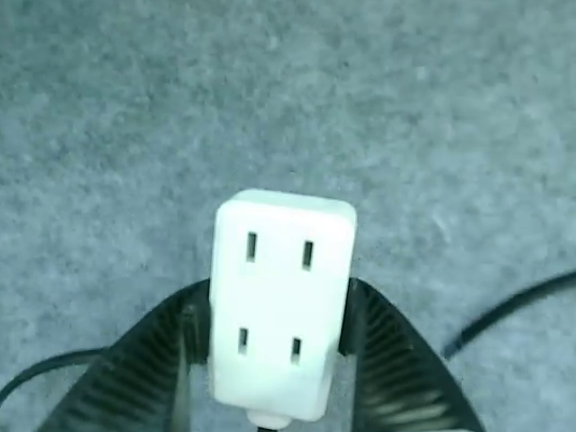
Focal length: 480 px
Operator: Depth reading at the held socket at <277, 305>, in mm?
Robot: 110
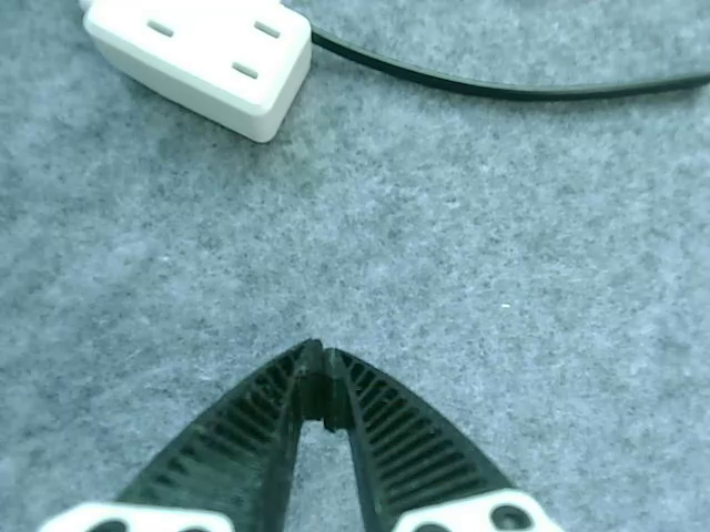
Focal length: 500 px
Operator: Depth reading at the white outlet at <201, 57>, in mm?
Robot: 120
